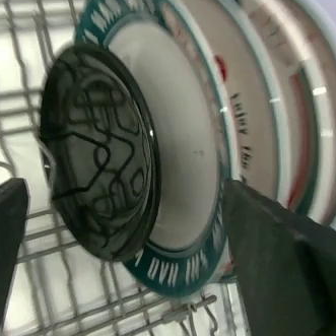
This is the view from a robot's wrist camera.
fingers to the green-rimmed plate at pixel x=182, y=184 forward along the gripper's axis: 4.3 centimetres
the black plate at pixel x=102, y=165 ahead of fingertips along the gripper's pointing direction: 7.3 centimetres
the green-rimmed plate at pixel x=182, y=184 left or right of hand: right
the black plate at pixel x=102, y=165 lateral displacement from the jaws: 1.4 centimetres left
